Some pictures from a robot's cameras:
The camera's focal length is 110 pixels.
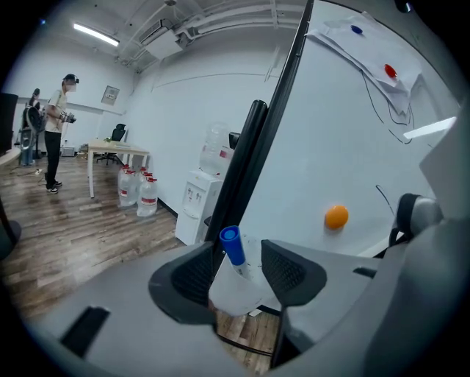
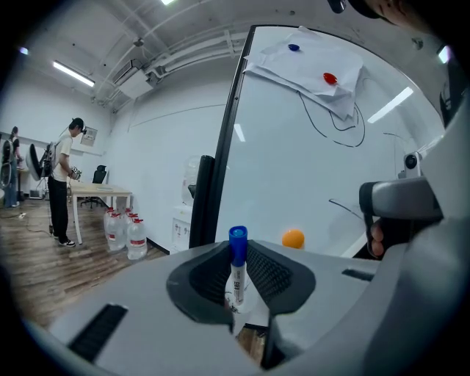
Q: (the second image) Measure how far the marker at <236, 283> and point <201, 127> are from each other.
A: 154.1 cm
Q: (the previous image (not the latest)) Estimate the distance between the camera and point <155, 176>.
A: 163.0 cm
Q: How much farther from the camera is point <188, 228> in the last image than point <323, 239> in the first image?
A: 83.7 cm
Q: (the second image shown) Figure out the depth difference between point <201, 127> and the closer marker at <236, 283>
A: 118.1 cm
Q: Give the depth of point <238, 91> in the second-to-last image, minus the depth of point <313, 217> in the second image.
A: 92.4 cm
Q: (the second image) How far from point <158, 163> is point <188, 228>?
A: 110.4 cm
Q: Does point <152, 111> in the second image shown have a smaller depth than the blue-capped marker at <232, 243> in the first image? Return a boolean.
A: false
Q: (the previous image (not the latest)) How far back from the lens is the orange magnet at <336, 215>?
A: 10.1 cm
